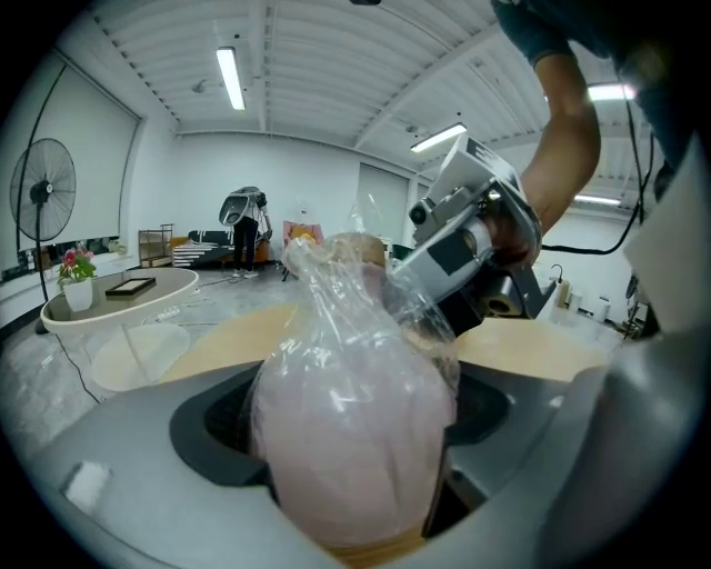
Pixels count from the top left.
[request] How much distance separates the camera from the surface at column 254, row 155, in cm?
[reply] ~259.7 cm
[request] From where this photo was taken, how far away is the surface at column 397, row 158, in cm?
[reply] ~358.5 cm
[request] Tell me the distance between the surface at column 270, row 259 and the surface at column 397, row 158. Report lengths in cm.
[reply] ~389.6 cm
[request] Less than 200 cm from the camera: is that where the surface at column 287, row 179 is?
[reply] no
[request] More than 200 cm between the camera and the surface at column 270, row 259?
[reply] yes
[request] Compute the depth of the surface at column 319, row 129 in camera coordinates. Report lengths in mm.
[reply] ~2702 mm
